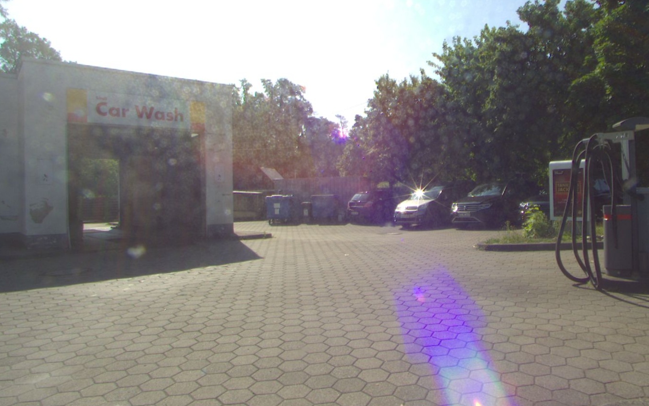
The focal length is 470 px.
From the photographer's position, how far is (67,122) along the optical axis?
493 inches

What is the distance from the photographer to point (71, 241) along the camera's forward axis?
1252 centimetres

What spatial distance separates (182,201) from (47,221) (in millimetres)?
3991

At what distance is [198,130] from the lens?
1434 centimetres

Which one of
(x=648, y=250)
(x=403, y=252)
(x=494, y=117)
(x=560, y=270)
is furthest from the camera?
(x=494, y=117)

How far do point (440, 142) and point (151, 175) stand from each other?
43.3 feet

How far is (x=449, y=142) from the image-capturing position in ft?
70.0

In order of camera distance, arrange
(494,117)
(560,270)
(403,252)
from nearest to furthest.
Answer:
1. (560,270)
2. (403,252)
3. (494,117)

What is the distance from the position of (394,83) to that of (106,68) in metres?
14.8

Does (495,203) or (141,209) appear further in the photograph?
(141,209)

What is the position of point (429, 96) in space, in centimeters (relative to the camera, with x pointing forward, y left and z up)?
(2297, -524, 511)

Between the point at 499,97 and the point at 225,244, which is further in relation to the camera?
the point at 499,97

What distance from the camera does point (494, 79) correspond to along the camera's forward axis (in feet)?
60.8

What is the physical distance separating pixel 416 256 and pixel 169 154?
32.7ft

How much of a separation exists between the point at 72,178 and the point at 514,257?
11.8 meters

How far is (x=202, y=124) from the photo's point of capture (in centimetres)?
1435

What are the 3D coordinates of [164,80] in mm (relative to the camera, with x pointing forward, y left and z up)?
(13769, 4483, 3347)

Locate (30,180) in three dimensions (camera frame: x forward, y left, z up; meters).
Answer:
(12.09, 7.01, 0.54)

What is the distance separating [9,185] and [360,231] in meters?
11.1

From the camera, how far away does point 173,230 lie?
15.9 m

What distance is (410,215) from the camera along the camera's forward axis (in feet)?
58.9

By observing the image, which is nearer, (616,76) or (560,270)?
(560,270)

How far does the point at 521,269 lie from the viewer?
7574 mm
